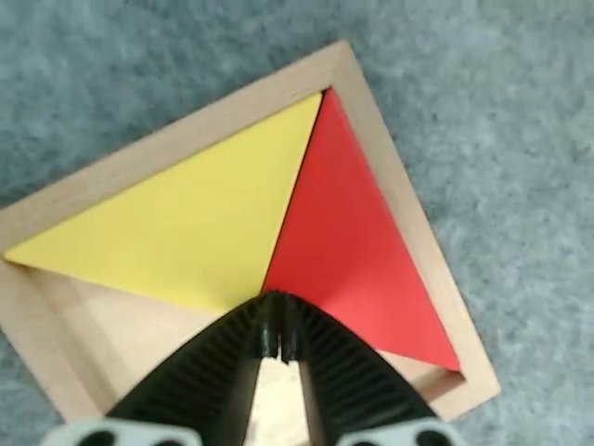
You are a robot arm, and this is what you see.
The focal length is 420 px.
<question>depth of the surface at 299,349
1) 11 centimeters 2) 22 centimeters 3) 46 centimeters</question>
<answer>1</answer>
<question>Find the depth of the yellow triangle at 187,228.
1) 12 centimeters 2) 21 centimeters</question>
<answer>1</answer>
<question>Is the square wooden tray at 390,201 less than 6 centimeters out from the lens?
1) Yes 2) No</question>
<answer>2</answer>
<question>Camera distance of the surface at 203,297?
1) 7 centimeters 2) 19 centimeters 3) 12 centimeters</question>
<answer>3</answer>
